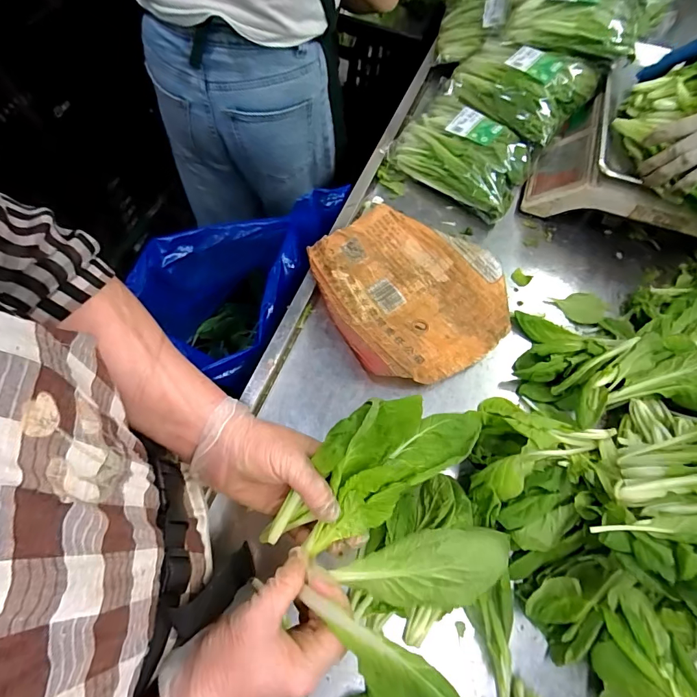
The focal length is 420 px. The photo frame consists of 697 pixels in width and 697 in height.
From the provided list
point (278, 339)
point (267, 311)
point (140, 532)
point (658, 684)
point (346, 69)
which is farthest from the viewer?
point (346, 69)

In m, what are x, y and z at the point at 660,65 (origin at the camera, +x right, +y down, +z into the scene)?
(0.452, -0.410, 0.603)

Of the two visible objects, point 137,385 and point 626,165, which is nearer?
point 137,385

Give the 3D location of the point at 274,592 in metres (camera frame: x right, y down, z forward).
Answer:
(-0.056, 0.184, 0.314)

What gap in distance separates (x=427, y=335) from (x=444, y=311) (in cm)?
4.8

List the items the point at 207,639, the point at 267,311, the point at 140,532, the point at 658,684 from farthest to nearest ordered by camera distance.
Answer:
the point at 267,311 → the point at 658,684 → the point at 207,639 → the point at 140,532

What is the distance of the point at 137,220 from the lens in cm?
128.8

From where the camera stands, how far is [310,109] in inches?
29.18

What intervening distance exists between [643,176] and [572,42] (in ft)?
0.839

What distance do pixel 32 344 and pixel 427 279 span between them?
49.9 cm

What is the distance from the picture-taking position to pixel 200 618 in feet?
1.028

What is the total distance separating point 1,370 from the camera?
18.1 cm

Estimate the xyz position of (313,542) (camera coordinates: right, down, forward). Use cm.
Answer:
(-2.9, 16.3, 35.0)

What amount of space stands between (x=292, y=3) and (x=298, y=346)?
49.5cm

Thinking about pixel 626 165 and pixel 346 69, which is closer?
pixel 626 165

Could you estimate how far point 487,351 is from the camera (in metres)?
0.558

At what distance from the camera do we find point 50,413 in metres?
0.204

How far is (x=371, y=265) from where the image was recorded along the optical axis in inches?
24.09

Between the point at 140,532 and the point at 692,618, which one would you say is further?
the point at 692,618

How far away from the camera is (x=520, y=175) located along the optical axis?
2.146 feet

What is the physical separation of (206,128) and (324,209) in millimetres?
279

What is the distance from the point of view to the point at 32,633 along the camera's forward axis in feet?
0.597
